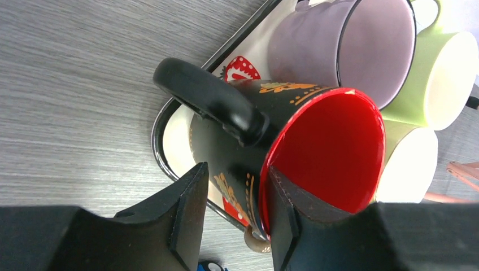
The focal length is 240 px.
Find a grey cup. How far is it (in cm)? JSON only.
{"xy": [313, 50], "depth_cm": 17.5}
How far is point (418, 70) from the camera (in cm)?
19.6
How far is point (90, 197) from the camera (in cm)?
18.9
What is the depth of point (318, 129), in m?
0.18
